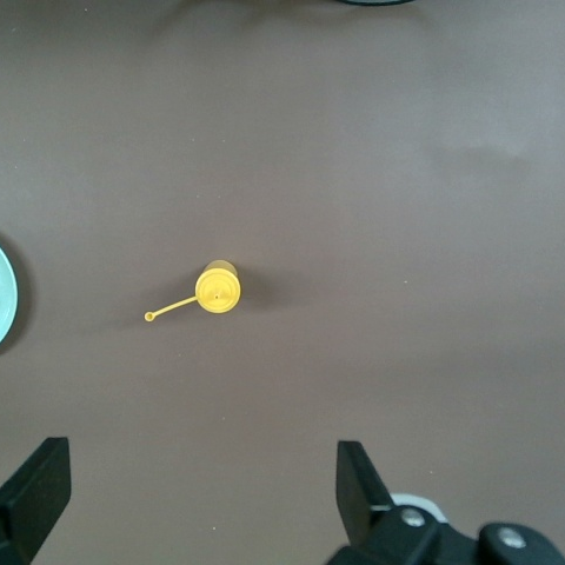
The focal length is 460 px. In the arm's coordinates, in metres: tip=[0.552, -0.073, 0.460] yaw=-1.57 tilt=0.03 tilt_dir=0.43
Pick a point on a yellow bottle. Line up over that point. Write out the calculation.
Yellow bottle: pixel (217, 291)
Spot straight below the gripper: (230, 297)
Gap right in the picture ≈ -0.010 m
Gap up in the picture ≈ 0.025 m
Picture right, in the arm's axes = (cos(yaw), sin(yaw)) = (cos(-1.57), sin(-1.57)) = (0.001, -1.000)
Picture up, in the arm's axes = (-sin(yaw), cos(yaw)) = (1.000, 0.001)
Move = gap right * picture right + gap up * picture up = -0.010 * (0.001, -1.000) + 0.025 * (1.000, 0.001) = (0.025, 0.010) m
Target = tip + move = (0.552, -0.073) + (0.025, 0.010) = (0.577, -0.063) m
Distance to move = sqrt(0.025^2 + 0.010^2) = 0.027 m
Lined up before moving (within 0.02 m)? 0.027 >= 0.02, so no
